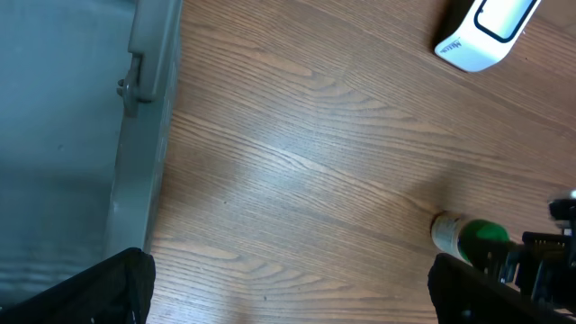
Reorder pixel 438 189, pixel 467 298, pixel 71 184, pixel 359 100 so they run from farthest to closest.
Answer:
pixel 438 189, pixel 359 100, pixel 71 184, pixel 467 298

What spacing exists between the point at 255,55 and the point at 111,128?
210 millimetres

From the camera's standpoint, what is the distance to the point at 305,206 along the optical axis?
433mm

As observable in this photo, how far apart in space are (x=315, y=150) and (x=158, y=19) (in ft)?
1.081

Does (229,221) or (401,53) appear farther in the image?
(401,53)

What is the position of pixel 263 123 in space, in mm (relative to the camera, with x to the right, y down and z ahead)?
(-37, -55, 413)

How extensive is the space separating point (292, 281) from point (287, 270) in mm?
19

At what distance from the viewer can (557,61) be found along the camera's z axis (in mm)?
520

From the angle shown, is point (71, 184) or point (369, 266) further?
point (369, 266)

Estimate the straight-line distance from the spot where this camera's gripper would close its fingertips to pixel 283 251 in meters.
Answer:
0.348

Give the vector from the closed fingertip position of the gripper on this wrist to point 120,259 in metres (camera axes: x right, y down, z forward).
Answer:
(-0.047, -0.006, -0.013)

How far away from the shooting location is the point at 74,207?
0.359m

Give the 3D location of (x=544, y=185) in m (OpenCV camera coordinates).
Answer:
(0.467, 0.042, 0.528)

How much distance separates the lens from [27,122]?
1.134ft

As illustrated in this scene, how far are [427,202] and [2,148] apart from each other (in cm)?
58.5

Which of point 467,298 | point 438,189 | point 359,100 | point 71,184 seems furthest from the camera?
point 438,189

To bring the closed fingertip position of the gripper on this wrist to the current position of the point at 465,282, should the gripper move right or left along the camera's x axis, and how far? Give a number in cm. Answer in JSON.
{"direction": "right", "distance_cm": 4.8}

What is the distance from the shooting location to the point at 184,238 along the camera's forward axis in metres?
0.398

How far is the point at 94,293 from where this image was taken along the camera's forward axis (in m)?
0.070

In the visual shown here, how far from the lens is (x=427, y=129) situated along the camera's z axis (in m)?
0.470

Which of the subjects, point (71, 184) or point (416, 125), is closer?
point (71, 184)

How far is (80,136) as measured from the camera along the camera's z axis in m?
0.358

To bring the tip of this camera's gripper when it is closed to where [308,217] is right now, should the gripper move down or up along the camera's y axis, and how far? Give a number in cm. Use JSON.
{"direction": "down", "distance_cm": 4.7}

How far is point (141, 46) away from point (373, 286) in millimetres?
466

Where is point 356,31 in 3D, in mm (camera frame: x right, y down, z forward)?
(101, -196, 437)

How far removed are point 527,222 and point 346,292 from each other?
0.363 metres

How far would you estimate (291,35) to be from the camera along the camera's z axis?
41.6 centimetres
